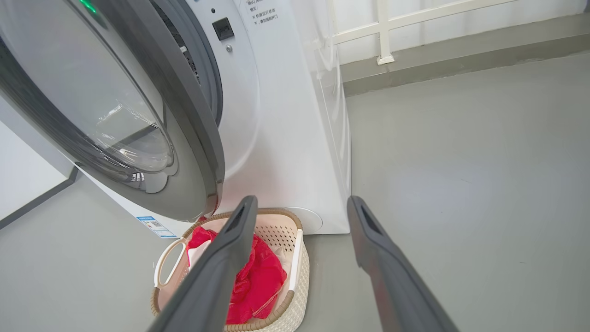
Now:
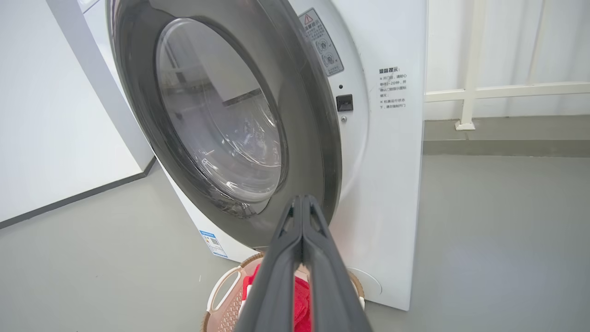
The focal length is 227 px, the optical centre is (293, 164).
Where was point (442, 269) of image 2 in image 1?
[376, 190]
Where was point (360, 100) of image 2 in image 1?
[236, 21]
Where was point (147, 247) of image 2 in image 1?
[90, 252]
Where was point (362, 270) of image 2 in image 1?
[299, 207]
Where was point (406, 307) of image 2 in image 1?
[347, 230]
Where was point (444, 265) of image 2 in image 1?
[378, 186]
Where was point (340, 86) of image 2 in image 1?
[212, 10]
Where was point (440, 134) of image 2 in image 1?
[364, 71]
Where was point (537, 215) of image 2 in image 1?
[451, 125]
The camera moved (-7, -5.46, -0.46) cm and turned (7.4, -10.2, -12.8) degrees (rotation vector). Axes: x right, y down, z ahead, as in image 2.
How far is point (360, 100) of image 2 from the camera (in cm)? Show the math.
Same point in image 1: (236, 21)
Lens distortion: small
Without the rotation = (236, 21) rotated by (-7.4, 10.2, 12.8) degrees = (307, 57)
Disparity in x = 307 - 360 = -53 px
Pixels from centre = 307 - 293 = 14 px
Depth = (focal length * move right - pixels from centre * move ahead) / disparity = (227 * (-7) - 14 * (-0.46)) / (-53) = (-1589 - (-6.44)) / (-53) = -1582.56 / (-53) = 29.9 cm
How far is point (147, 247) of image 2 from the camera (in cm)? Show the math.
Same point in image 1: (90, 252)
Lens distortion: too large to triangulate
Depth ~ 86.1 cm
